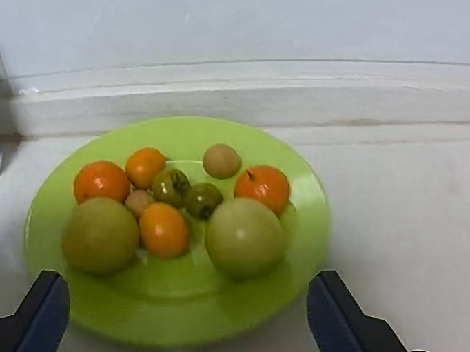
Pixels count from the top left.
The move from the orange at [162, 230] to the green plate at [182, 322] in camera left/right, up/down and forward/back is 1 centimetre to the right, 5 centimetres down and 4 centimetres back.
From the small pale round fruit at [221, 160], the spot where the orange at [162, 230] is lies, in the camera's frame, 4 centimetres to the left, 5 centimetres down and 6 centimetres back.
